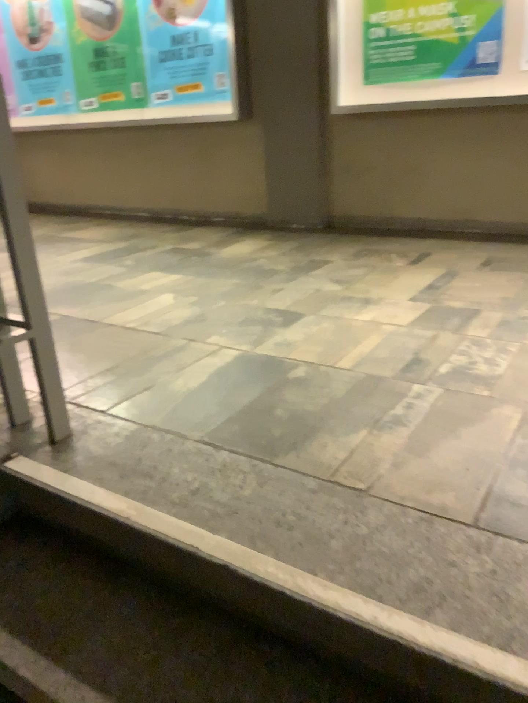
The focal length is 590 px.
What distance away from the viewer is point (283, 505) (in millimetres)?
1257

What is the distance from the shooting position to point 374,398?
1.70 m

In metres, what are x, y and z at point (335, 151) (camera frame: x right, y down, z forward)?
(0.49, -1.31, 4.02)

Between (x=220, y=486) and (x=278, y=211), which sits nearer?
(x=220, y=486)

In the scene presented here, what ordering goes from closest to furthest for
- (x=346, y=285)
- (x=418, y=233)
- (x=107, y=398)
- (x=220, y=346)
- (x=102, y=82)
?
(x=107, y=398), (x=220, y=346), (x=346, y=285), (x=418, y=233), (x=102, y=82)

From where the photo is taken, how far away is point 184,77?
14.8 ft

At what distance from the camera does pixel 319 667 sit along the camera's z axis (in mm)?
1062

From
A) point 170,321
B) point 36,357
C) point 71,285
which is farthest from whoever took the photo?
point 71,285

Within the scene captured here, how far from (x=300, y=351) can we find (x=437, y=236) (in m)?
2.04

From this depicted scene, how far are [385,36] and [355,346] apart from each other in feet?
8.08

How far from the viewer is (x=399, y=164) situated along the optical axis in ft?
12.6

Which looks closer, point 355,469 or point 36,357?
point 355,469

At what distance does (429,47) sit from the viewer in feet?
11.4

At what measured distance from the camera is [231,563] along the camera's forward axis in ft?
3.63

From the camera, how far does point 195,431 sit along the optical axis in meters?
1.57

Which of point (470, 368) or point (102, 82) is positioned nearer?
point (470, 368)

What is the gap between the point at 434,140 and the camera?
367 centimetres

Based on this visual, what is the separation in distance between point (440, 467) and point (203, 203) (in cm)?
385

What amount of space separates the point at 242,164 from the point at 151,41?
46.7 inches

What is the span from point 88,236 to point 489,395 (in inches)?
134

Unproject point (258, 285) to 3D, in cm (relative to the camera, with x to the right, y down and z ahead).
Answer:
(-2, -28, 286)

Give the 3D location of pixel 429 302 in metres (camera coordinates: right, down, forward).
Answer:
(0.70, -0.18, 2.47)

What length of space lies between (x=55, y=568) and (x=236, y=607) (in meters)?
0.46
